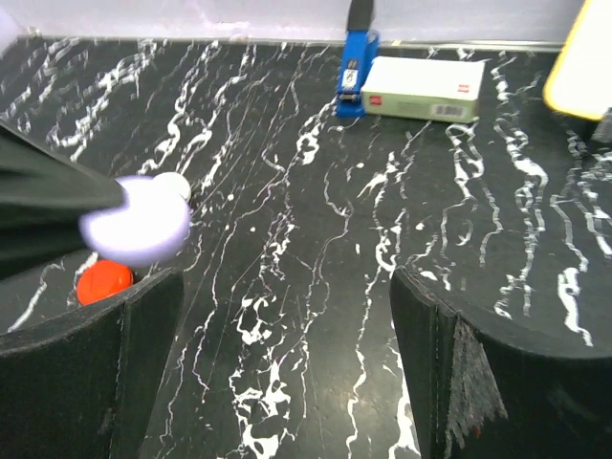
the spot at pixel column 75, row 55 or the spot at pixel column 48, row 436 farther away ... The spot at pixel column 75, row 55.
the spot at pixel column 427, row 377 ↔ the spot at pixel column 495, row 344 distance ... 4 centimeters.
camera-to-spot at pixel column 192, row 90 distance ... 49 centimeters.
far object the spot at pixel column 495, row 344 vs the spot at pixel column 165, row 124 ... The spot at pixel column 165, row 124.
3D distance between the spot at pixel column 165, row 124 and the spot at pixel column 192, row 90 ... 6 centimeters.
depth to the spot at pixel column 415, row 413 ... 12 centimeters.
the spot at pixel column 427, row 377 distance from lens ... 11 centimeters.
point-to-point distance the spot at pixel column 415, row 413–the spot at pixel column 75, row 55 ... 69 centimeters.
